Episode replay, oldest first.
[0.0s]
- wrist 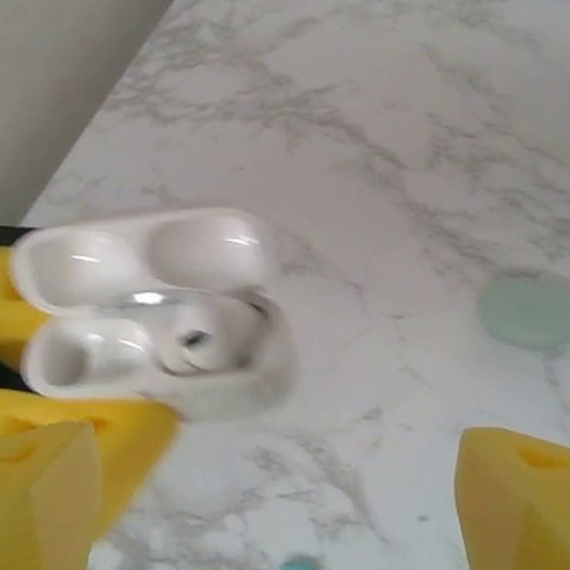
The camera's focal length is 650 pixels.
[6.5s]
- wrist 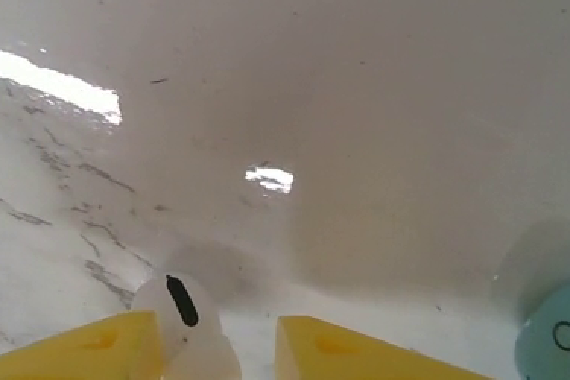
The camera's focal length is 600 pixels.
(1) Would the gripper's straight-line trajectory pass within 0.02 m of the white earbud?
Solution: yes
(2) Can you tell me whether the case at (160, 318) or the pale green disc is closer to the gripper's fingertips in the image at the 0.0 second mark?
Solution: the case
